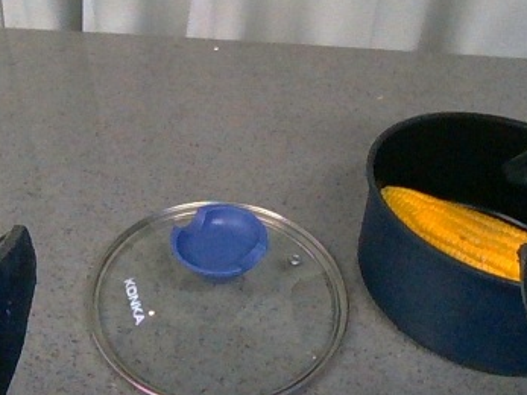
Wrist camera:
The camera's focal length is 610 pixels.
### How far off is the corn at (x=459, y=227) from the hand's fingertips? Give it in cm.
32.6 cm

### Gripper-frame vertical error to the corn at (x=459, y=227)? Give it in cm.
down: 18.2 cm

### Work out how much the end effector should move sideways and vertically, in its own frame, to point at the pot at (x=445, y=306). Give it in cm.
right: 12.2 cm, then down: 19.1 cm

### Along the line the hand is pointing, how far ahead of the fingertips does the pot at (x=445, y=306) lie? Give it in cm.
16.8 cm

